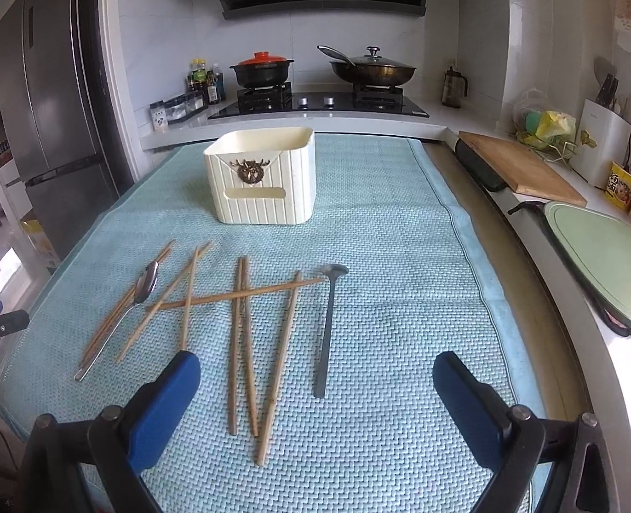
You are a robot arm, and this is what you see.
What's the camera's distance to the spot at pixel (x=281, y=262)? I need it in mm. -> 380 millimetres
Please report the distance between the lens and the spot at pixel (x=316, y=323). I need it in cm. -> 30.8 centimetres
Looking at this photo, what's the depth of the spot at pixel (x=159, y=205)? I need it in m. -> 0.536 metres
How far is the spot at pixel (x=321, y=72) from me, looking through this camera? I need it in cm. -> 115.1 centimetres
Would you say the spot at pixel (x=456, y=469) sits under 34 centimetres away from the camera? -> yes
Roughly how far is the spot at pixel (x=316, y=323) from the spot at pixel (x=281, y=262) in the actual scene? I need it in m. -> 0.109 metres
